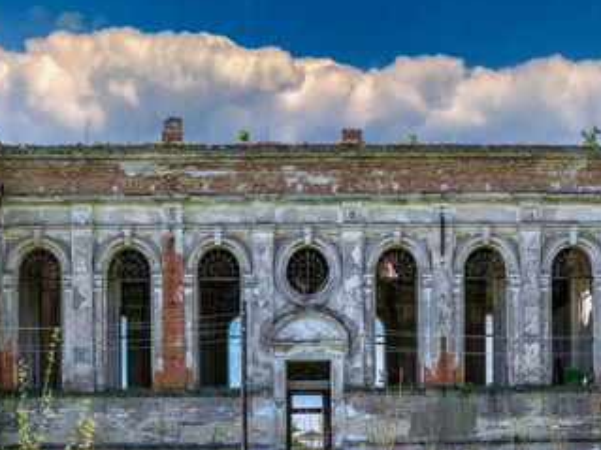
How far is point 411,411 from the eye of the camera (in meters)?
32.3

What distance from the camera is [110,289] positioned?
3465 centimetres

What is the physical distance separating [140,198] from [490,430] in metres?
9.44

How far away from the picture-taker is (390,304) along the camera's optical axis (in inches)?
1547

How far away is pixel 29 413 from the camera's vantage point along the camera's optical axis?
31746 mm

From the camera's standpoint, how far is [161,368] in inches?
1279

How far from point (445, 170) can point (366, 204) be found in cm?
197

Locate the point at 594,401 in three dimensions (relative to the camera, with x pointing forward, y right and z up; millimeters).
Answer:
(32598, 6646, -4005)

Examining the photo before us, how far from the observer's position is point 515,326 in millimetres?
32827

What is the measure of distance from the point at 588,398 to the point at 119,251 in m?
11.2

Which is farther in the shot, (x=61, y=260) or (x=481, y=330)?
(x=481, y=330)

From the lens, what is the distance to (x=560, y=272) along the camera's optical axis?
33865 mm

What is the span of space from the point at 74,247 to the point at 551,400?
11283mm

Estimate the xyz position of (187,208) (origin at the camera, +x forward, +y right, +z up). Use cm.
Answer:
(3275, -257, 38)

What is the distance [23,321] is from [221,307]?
566cm

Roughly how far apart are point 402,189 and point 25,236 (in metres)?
8.62

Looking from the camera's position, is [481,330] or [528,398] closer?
[528,398]

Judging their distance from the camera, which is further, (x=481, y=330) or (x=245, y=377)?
(x=481, y=330)

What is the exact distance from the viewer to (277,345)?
32.5 meters

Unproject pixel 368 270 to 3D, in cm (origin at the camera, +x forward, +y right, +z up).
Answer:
(3274, 154, -103)

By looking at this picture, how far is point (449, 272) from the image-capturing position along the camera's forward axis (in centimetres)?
3280
